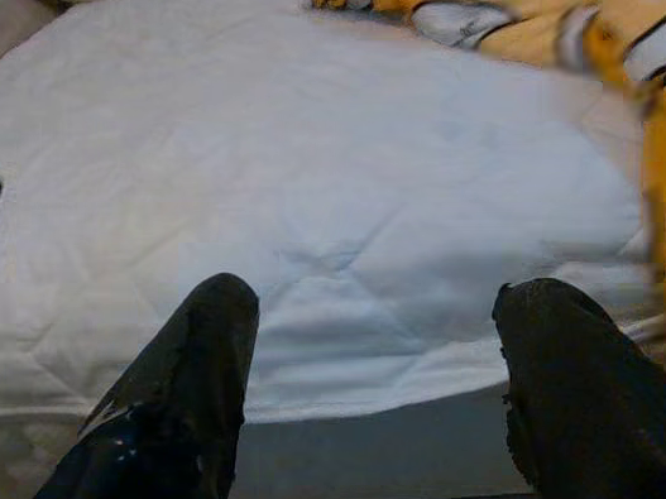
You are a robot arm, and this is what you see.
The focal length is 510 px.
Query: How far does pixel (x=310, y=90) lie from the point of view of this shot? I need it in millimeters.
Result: 590 mm
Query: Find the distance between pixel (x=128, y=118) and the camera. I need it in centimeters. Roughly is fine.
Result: 68 cm
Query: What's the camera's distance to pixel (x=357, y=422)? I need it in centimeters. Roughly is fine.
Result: 43 cm
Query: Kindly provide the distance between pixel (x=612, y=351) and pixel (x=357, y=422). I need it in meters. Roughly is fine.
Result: 0.39 m
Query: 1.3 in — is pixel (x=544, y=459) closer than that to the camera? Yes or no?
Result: no
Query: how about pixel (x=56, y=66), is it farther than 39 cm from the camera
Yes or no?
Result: yes
